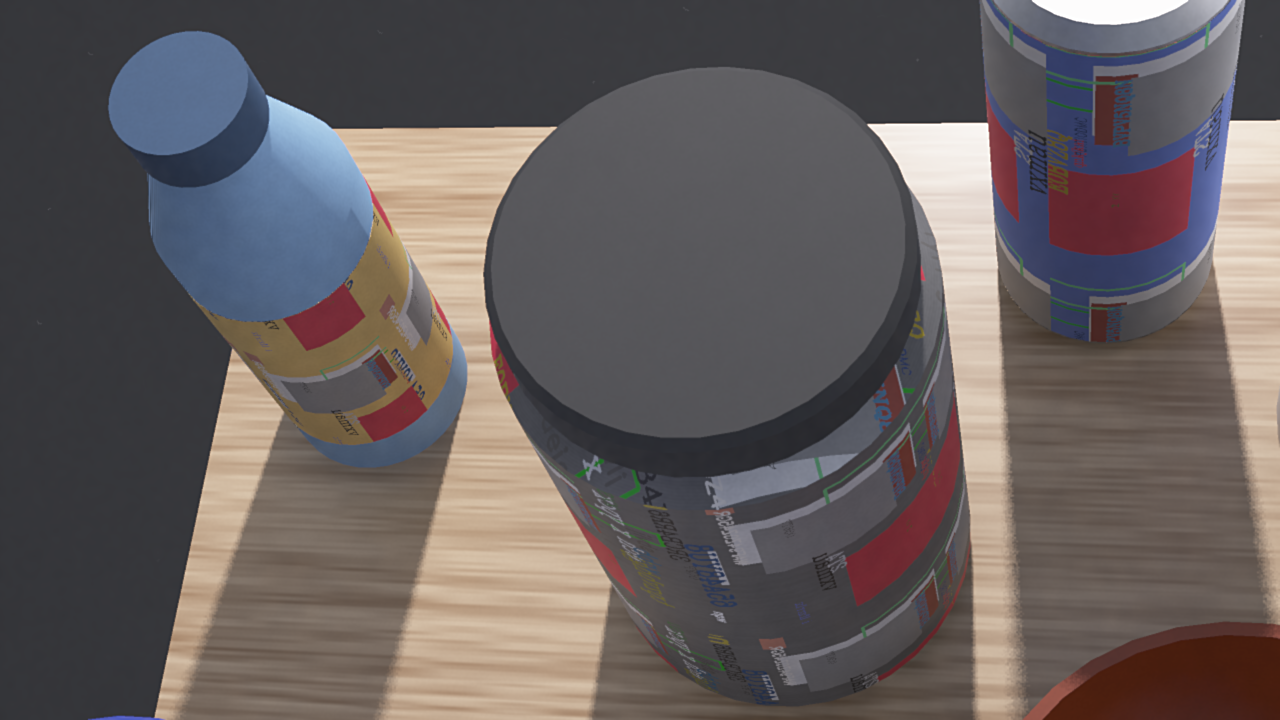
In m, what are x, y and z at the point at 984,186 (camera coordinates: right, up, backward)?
(0.090, 0.045, -0.539)

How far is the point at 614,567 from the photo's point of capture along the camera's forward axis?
43.3cm

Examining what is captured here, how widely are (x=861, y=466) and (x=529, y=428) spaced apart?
6.2 cm

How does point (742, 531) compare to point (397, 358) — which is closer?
point (742, 531)

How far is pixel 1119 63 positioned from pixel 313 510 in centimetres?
24.2

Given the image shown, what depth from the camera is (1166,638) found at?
444 millimetres

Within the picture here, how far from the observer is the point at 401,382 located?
0.506 metres

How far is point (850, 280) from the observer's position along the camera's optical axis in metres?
0.365

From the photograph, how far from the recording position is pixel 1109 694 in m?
0.449

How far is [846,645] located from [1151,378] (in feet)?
0.375

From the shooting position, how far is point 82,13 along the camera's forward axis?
1.632 meters

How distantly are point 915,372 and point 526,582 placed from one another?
0.167m

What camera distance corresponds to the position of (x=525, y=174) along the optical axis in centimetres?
38.8

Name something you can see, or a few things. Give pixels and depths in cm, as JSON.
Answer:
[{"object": "jar", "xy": [739, 377], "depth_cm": 36.1}]

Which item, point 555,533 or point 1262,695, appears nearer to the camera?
point 1262,695

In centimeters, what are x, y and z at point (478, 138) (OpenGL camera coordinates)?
(-4.5, 6.2, -57.5)

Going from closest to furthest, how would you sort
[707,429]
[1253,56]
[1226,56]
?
[707,429], [1226,56], [1253,56]

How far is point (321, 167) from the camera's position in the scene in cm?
44.8
